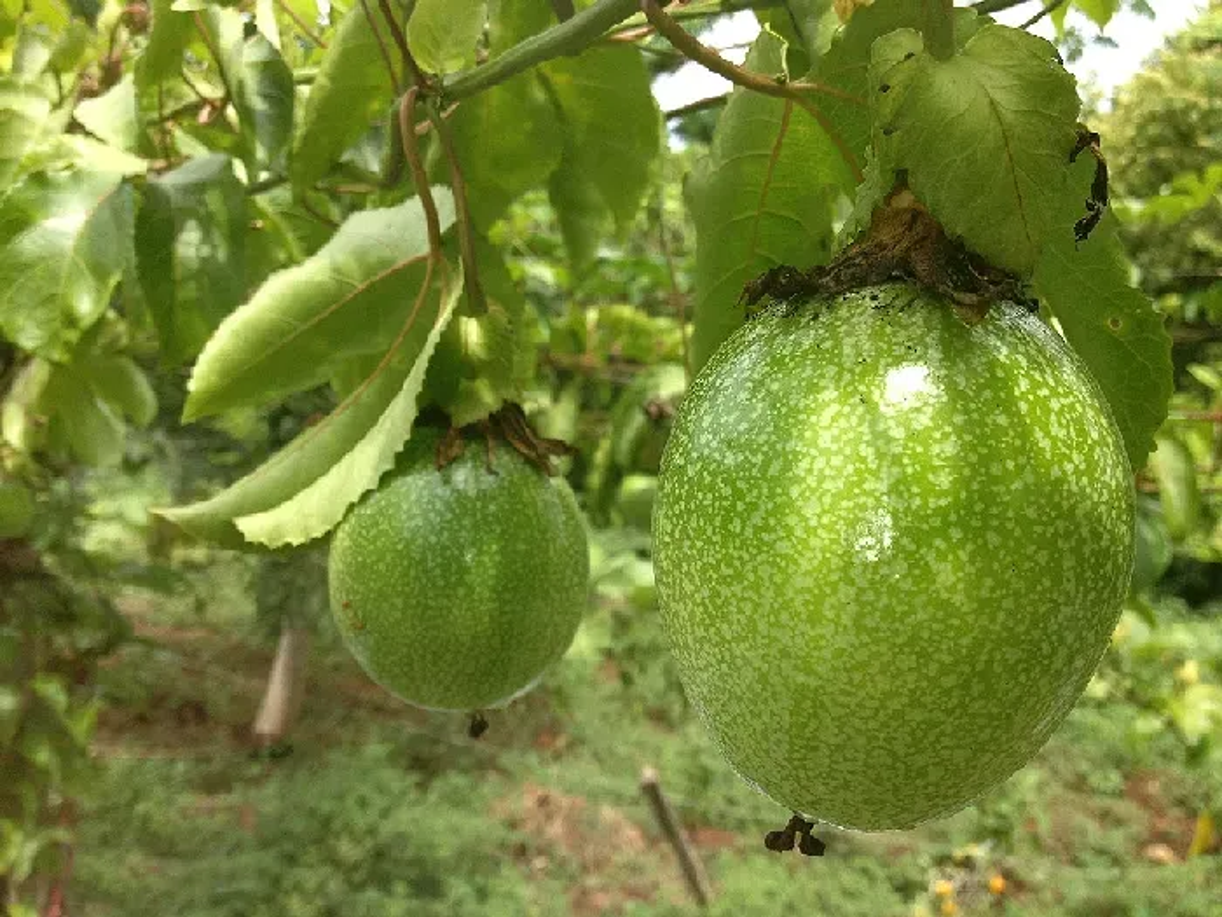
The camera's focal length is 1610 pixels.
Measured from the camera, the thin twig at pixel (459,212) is 310 millimetres away.
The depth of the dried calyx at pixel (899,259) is 243 millimetres.
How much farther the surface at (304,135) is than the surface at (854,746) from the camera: 121 millimetres.
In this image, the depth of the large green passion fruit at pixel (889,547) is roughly 224 millimetres.
